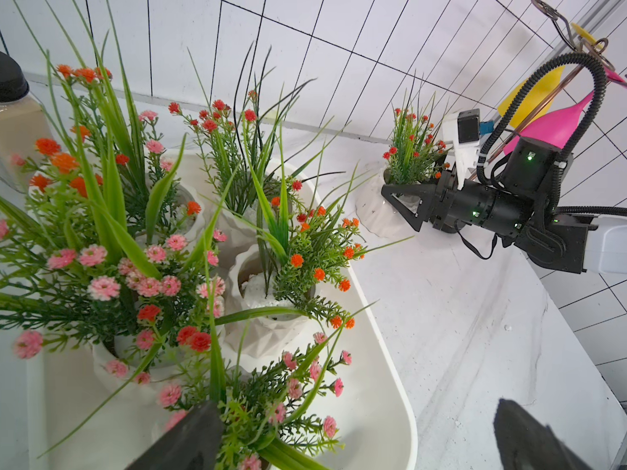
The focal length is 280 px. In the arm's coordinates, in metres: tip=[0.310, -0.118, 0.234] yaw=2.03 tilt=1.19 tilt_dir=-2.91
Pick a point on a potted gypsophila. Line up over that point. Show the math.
Potted gypsophila: pixel (414, 156)
Spot straight below the gripper: (279, 440)
Error right in the image ~ 0.144 m
Error up in the image ~ 0.325 m
Image right, in the arm's axes = (cos(yaw), sin(yaw)) = (cos(2.03), sin(2.03)) = (-0.443, 0.896)
Image up, in the arm's axes = (-sin(yaw), cos(yaw)) = (-0.896, -0.443)
Move = error right * image right + error up * image up = 0.144 * (-0.443, 0.896) + 0.325 * (-0.896, -0.443) = (-0.355, -0.015) m
Target = tip + move = (0.310, -0.118) + (-0.355, -0.015) = (-0.045, -0.133) m
Length of the move = sqrt((-0.355)**2 + (-0.015)**2) = 0.355 m
Lined up to begin with (within 0.02 m)? 0.355 >= 0.02, so no
